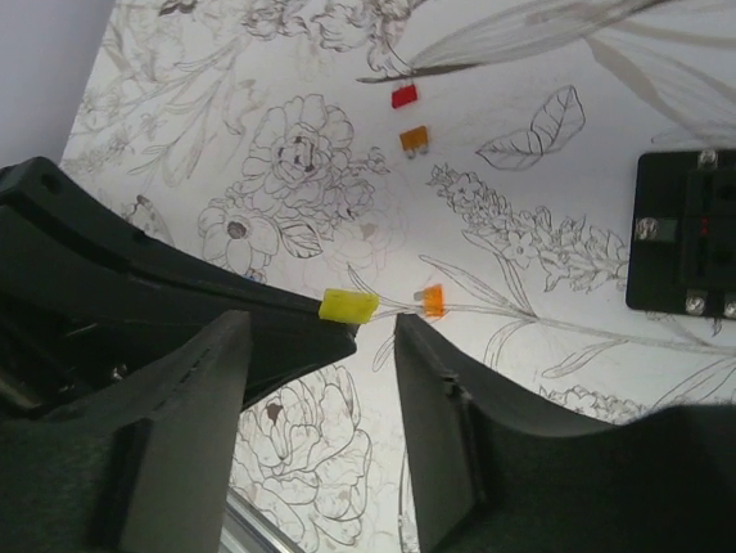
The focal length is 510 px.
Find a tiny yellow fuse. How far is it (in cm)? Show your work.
Location: (348, 308)
Edge pixels: (321, 304), (374, 310)
Apparent size = √((374 − 321)² + (310 − 304)²) = 53 px
Actual size ≈ 1.9 cm
Depth = focal length × actual size / apparent size = 510 × 1.9 / 53 = 18.3 cm
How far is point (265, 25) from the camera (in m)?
0.455
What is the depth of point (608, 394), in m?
0.267
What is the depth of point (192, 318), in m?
0.161
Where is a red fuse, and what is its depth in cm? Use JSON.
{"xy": [403, 95], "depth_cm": 36.3}
